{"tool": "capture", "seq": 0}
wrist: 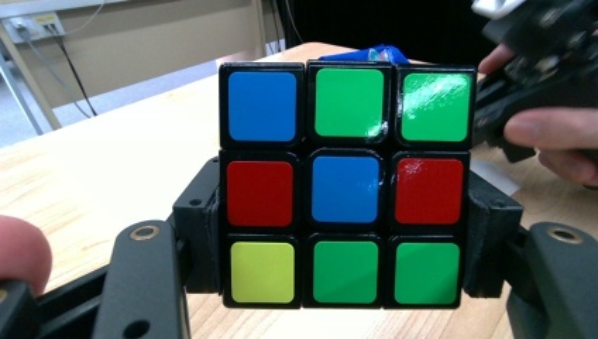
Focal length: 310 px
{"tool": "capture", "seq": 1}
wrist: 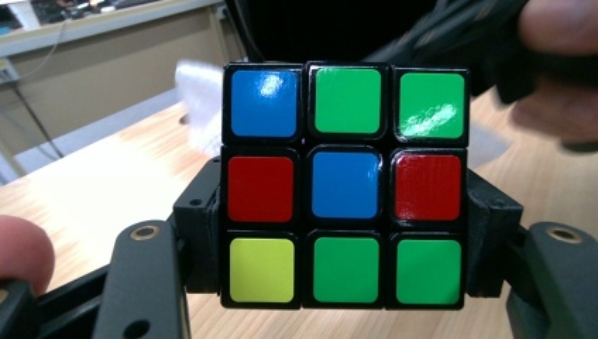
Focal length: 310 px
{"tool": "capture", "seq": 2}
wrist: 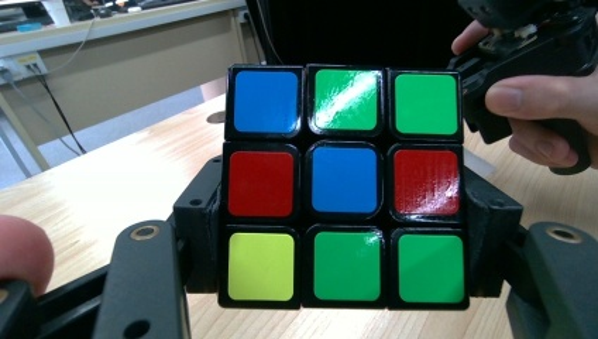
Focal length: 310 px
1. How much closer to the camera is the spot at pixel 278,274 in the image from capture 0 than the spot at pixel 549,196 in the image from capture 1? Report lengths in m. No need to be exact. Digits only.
0.17
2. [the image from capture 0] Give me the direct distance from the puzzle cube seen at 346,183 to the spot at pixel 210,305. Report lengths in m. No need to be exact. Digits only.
0.15
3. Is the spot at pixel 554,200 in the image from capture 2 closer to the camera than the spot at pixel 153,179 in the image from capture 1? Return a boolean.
True
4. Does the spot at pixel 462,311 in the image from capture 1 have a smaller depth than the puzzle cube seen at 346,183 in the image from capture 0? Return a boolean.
False
